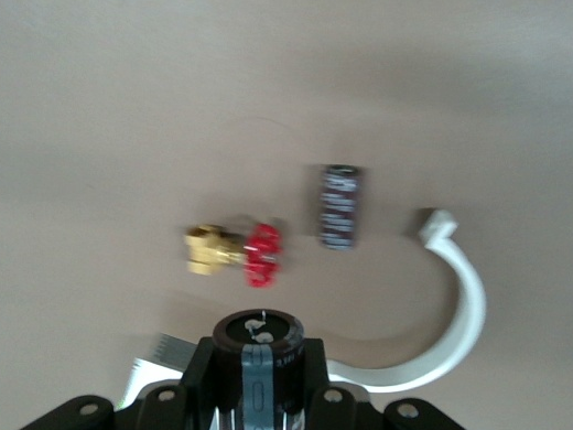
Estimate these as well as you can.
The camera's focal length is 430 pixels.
depth of pixel column 409, row 206
Give it in cm. Number only.
34.5
Compute the depth of pixel column 263, row 388 in camera coordinates. Give it in cm. Number only.
12.9
Pixel column 182, row 139 closer than 70 cm to the lens?
Yes.
What is the distance between the camera and pixel column 480, row 208? Give it in cm. Number only.
34.4
Give me the depth of pixel column 78, row 247. Give it in cm. Number only.
36.5
Range to pixel column 325, row 336? Give it in cm. Number only.
39.5
What's the z-distance of pixel column 381, row 237 from the camera? Give it in cm. Number only.
35.6
